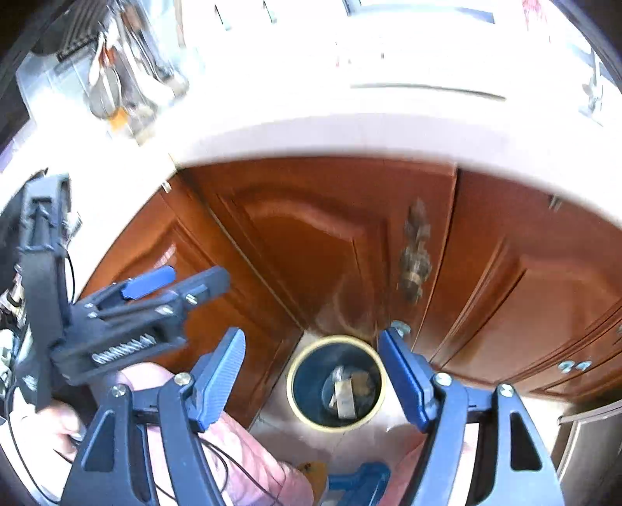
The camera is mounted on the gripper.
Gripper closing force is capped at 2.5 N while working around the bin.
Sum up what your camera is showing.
A wrist or gripper camera looks down past two blue-tipped jaws at a bin on the floor in front of wooden kitchen cabinets and a white counter.
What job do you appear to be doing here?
Possibly putting rubbish in the bin
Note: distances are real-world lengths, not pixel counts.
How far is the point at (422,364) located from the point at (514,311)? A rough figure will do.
24 centimeters
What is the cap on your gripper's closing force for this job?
2.5 N
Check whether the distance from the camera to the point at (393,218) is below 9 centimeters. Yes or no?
no
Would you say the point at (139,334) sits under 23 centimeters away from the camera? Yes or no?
yes
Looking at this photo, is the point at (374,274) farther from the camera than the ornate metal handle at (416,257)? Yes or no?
yes
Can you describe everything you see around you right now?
I'm looking down at a kitchen with a curved white countertop above reddish-brown wooden cabinets, and utensils are gathered at the upper left. A round bin with a pale rim and some rubbish inside stands on the tiled floor. My gripper's blue-tipped jaws are at the bottom, with part of a person in pink clothing below and more dark gripper hardware on the left.
